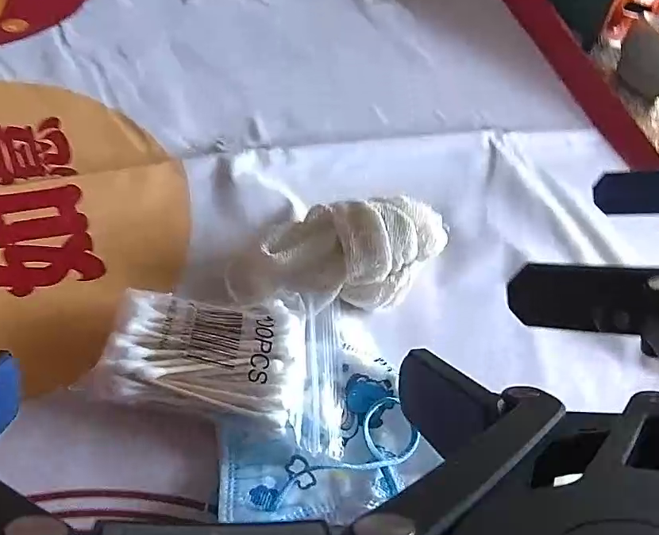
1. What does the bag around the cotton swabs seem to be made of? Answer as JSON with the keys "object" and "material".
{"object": "bag around the cotton swabs", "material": "clear plastic"}
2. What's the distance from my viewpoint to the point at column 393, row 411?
23.6 centimetres
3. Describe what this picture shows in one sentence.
A black gripper is over a pale printed cloth on which lie a bundled white fabric item, a clear bag of cotton swabs and a light blue patterned face mask.
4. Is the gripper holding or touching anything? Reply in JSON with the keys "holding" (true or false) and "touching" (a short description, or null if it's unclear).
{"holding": false, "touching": null}
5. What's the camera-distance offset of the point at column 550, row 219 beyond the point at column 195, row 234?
10.6 centimetres
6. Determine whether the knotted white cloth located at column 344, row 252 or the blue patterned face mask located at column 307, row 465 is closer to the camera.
the blue patterned face mask
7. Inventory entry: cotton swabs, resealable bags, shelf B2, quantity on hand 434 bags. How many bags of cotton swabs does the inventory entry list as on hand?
The entry lists 434 bags on hand.
